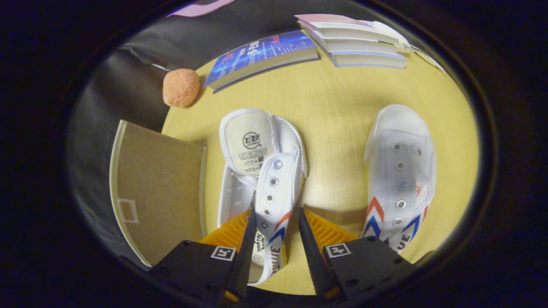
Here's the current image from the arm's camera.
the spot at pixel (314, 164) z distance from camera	16.9 centimeters
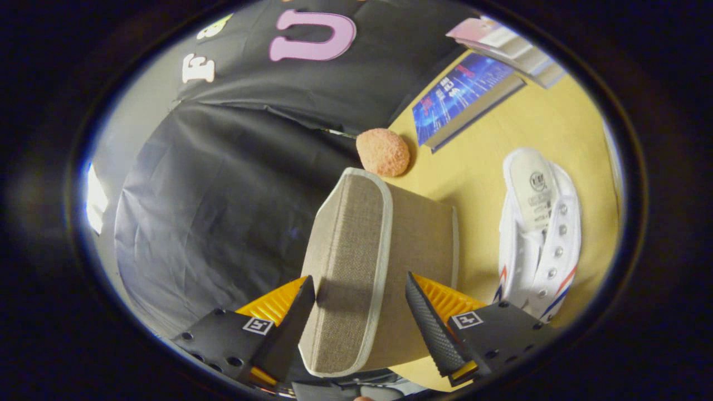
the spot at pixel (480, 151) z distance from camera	19.9 centimeters
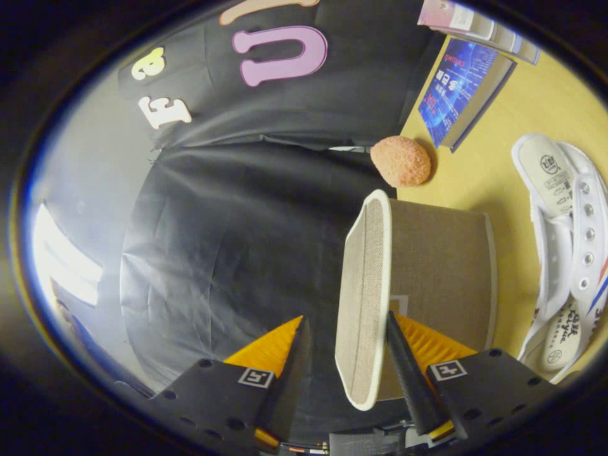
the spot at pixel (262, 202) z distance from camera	83.2 centimeters
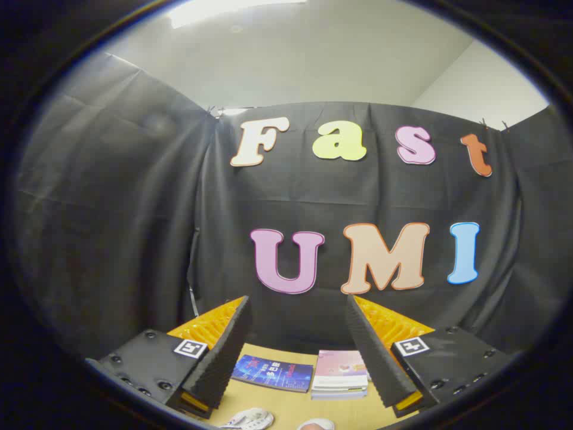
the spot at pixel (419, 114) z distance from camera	78.0 centimeters
